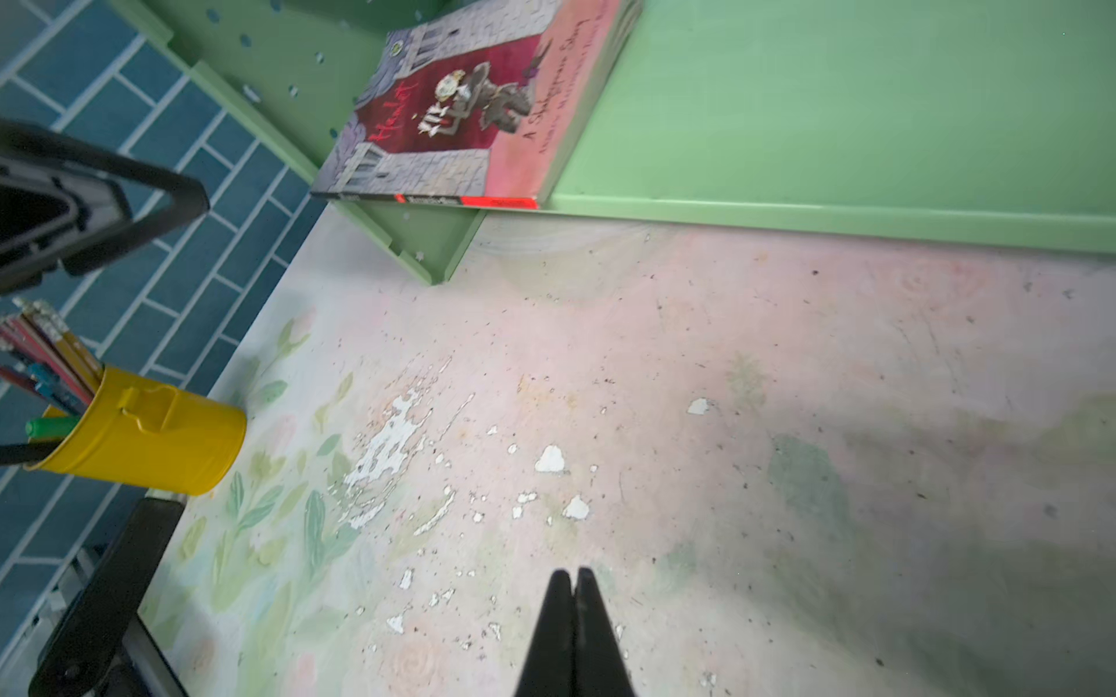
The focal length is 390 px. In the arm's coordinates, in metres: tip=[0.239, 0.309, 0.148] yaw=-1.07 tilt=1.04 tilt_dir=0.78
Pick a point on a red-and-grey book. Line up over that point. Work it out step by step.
Red-and-grey book: pixel (462, 129)
Where the gripper would land: (675, 594)
Gap right in the picture ≈ -0.057 m
Gap up in the picture ≈ 0.207 m
Picture right, in the arm's axes = (cos(yaw), sin(yaw)) = (cos(-1.07), sin(-1.07)) = (0.480, -0.877)
Picture up, in the arm's axes = (-sin(yaw), cos(yaw)) = (0.877, 0.480)
Move = gap right × picture right + gap up × picture up = -0.057 × (0.480, -0.877) + 0.207 × (0.877, 0.480) = (0.154, 0.149) m
New position = tip + move = (0.239, 0.309) + (0.154, 0.149) = (0.393, 0.458) m
Distance to move = √(0.154² + 0.149²) = 0.214 m
Lined up before the move (within 0.02 m)? 0.214 ≥ 0.02, so no
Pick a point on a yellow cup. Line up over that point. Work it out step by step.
Yellow cup: pixel (153, 437)
Where the gripper would land: (675, 594)
Gap right in the picture ≈ -0.424 m
Gap up in the picture ≈ 0.119 m
Picture right, in the arm's axes = (cos(yaw), sin(yaw)) = (cos(-1.07), sin(-1.07)) = (0.480, -0.877)
Picture up, in the arm's axes = (-sin(yaw), cos(yaw)) = (0.877, 0.480)
Move = gap right × picture right + gap up × picture up = -0.424 × (0.480, -0.877) + 0.119 × (0.877, 0.480) = (-0.099, 0.429) m
New position = tip + move = (0.239, 0.309) + (-0.099, 0.429) = (0.140, 0.738) m
Distance to move = √((-0.099)² + 0.429²) = 0.440 m
Lined up before the move (within 0.02 m)? 0.440 ≥ 0.02, so no
